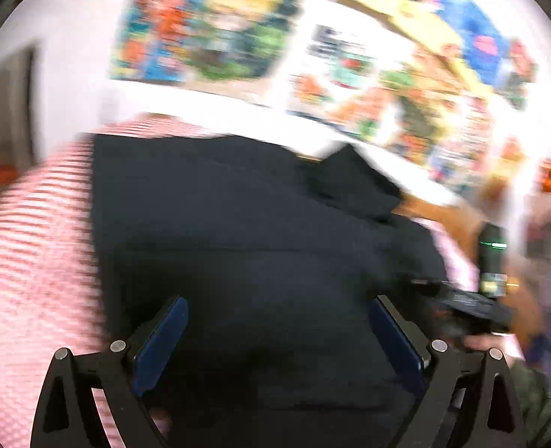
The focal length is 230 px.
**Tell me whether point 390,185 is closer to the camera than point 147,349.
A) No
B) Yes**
A

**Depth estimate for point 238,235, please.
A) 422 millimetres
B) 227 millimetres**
B

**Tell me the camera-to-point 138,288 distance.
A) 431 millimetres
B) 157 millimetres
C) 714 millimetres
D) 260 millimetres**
B

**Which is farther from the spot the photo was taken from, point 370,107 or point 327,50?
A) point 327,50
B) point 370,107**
B

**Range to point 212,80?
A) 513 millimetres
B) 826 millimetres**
A

